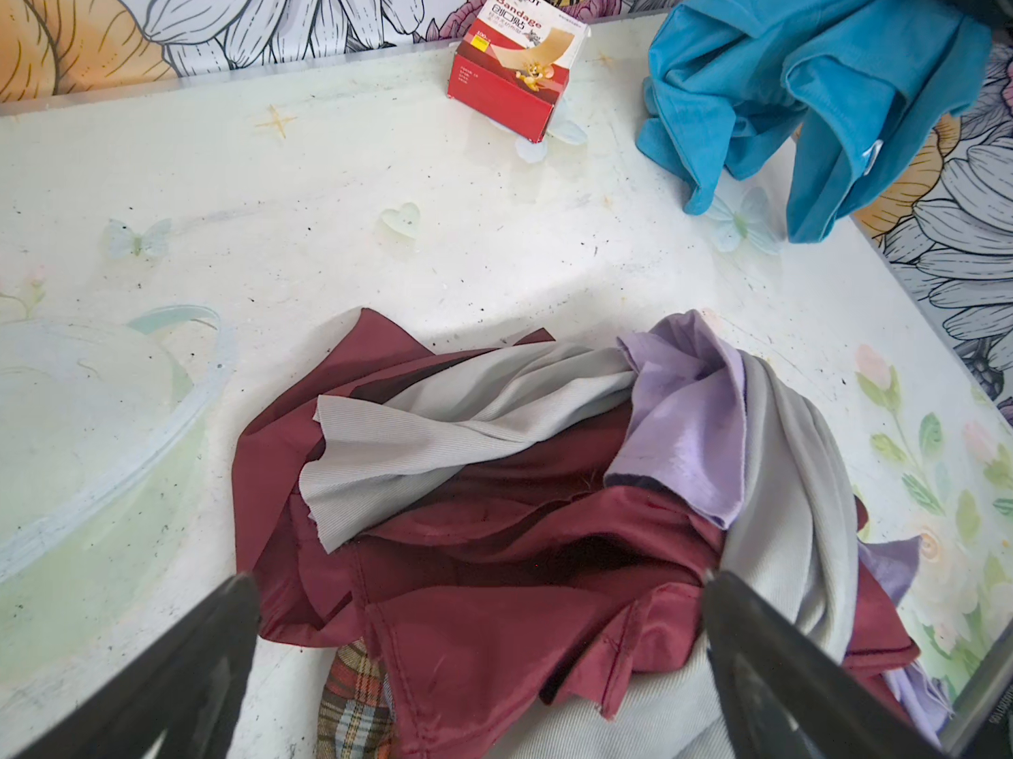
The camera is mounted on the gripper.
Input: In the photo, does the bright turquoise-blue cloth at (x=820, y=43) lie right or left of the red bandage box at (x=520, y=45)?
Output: right
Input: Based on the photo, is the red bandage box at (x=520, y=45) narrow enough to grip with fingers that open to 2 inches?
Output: no
